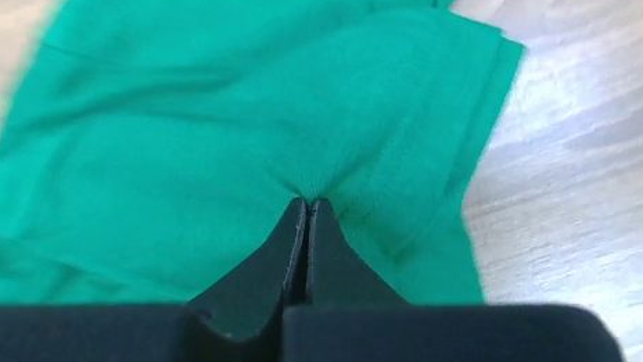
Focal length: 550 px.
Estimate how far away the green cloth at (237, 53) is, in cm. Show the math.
Actual size: about 24.5 cm
Edges: (35, 53), (520, 53)
Size in the image = 520 - 35 = 485 px
Depth = focal length * actual size / size in the image = 550 * 24.5 / 485 = 27.8 cm
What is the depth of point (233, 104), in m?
0.265
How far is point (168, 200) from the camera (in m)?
0.265
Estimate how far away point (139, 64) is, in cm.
27.4
